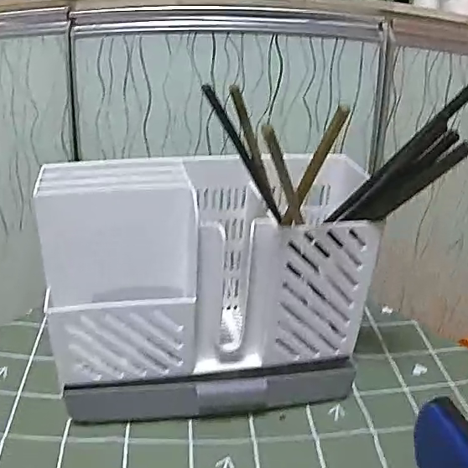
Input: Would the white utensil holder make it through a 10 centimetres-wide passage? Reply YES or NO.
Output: NO
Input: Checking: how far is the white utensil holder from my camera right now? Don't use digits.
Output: Thirty-six centimetres
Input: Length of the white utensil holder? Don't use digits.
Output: Twenty-four centimetres
